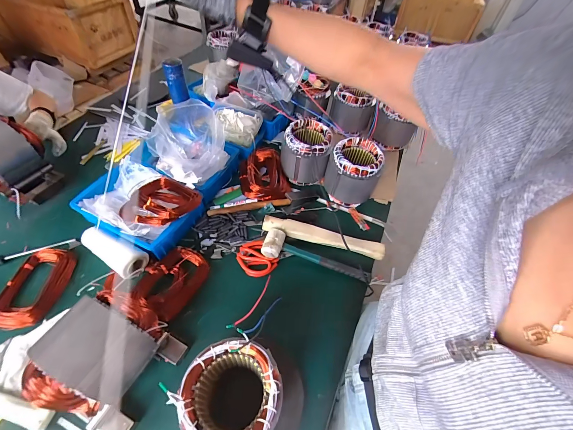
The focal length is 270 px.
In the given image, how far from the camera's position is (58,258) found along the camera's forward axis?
25.71 inches

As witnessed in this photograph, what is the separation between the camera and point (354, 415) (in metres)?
0.451

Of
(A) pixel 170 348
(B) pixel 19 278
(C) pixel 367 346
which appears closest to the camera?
(C) pixel 367 346

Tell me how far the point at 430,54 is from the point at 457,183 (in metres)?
0.153

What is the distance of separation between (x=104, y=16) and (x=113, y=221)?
7.336 ft

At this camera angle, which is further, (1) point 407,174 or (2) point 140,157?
(1) point 407,174

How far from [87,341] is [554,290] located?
1.788 feet

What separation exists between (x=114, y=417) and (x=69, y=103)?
2299 millimetres

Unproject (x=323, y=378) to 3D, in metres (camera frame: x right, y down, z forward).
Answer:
(0.076, 0.337, 0.555)

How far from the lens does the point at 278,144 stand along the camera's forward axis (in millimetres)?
983

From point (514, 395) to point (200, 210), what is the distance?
2.411 ft

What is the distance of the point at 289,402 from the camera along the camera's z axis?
0.516 meters

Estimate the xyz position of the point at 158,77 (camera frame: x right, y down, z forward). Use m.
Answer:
(-0.613, -0.656, 1.286)

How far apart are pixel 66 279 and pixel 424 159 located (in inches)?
74.77

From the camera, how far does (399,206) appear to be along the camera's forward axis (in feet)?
5.923

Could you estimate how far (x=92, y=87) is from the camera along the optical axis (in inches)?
88.17

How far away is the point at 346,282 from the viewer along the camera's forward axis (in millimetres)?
703

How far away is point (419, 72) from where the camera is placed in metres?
0.290

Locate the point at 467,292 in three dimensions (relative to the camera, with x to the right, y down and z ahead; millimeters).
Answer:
(142, 61, 212)

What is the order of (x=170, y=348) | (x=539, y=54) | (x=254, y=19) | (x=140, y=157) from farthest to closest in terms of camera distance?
1. (x=140, y=157)
2. (x=170, y=348)
3. (x=254, y=19)
4. (x=539, y=54)

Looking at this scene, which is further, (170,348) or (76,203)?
(76,203)

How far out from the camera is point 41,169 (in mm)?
783

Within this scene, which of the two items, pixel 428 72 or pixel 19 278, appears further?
pixel 19 278
